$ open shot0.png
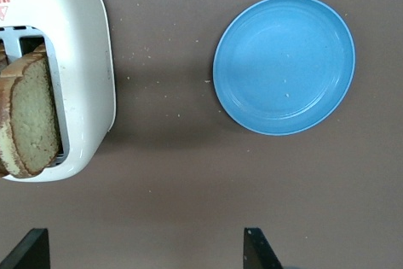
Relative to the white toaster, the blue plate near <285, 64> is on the right in the image.
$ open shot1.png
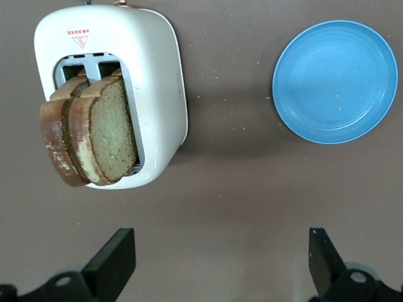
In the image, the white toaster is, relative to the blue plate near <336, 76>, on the left.
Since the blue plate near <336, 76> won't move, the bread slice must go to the right in the image to meet it.
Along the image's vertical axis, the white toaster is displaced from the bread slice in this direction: up.
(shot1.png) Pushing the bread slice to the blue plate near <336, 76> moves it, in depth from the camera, farther
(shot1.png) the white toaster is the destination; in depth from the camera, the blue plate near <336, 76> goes closer
